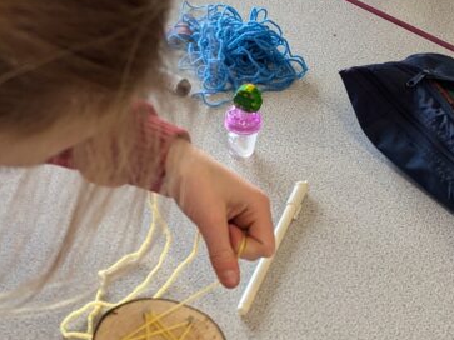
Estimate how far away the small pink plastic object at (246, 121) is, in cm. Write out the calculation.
Edge pixels: (254, 85), (233, 153)
Real size: about 7.4 cm
Size in pixels = sqrt((254 - 233)^2 + (153 - 85)^2) = 71 px
Focal length: about 880 px
Depth = focal length * real size / size in pixels = 880 * 7.4 / 71 = 91.7 cm
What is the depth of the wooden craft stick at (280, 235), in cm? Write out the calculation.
Edge pixels: (305, 182), (240, 316)
Real size: about 13.7 cm
Size in pixels = sqrt((305 - 240)^2 + (316 - 182)^2) = 149 px
Depth = focal length * real size / size in pixels = 880 * 13.7 / 149 = 80.9 cm
